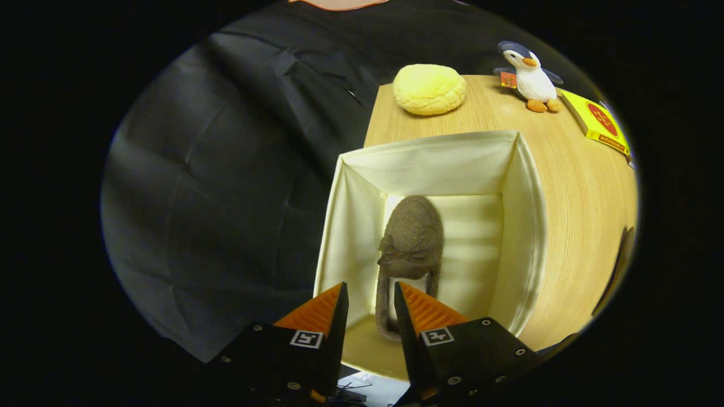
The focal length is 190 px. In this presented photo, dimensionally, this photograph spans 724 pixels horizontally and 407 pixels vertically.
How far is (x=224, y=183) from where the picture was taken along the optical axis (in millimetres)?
387

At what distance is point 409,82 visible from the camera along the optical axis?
0.281 metres

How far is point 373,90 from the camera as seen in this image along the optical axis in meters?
0.683

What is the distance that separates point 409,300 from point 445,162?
162 millimetres

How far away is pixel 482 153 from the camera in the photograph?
0.154 m

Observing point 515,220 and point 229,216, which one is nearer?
point 515,220

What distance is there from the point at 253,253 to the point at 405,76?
621 millimetres

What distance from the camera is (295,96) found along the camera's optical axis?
552 millimetres

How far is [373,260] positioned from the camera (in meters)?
0.288

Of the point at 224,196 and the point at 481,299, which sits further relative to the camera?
the point at 224,196

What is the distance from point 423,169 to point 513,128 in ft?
0.903

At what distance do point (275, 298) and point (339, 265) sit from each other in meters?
0.387

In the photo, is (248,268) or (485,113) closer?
(485,113)

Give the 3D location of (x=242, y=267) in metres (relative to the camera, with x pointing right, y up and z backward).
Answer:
(-0.338, -0.172, -0.392)

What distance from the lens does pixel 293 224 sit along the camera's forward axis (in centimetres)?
55.1

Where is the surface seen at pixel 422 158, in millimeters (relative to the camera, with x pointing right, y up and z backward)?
(58, 65, -187)

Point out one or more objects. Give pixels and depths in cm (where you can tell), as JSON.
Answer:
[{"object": "open box", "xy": [523, 226]}, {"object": "shoe", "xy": [411, 243]}, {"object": "yellow cushion", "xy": [429, 89], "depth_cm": 27.2}, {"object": "wooden table", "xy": [571, 186]}, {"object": "toy penguin", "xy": [531, 76]}, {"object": "yellow book", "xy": [600, 122]}]

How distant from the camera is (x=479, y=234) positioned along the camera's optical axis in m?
0.251
